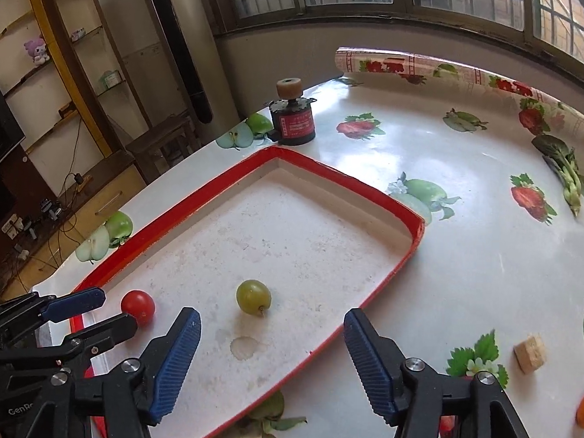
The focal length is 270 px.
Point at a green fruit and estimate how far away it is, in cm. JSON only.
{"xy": [253, 297], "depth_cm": 19.0}
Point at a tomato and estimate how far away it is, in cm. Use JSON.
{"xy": [139, 307], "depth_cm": 20.2}
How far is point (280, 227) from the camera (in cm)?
25.6
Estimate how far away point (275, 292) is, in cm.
21.2
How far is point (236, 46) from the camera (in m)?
1.544
